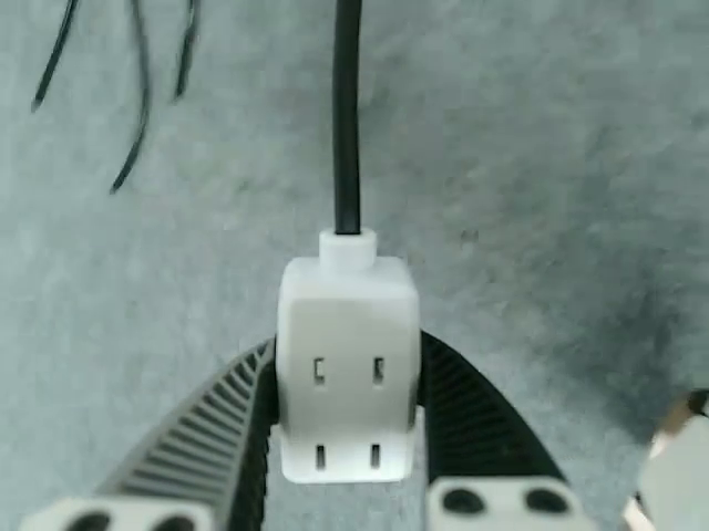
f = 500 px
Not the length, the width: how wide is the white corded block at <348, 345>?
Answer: approximately 3.2 centimetres
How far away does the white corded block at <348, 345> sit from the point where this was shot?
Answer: approximately 10.8 centimetres
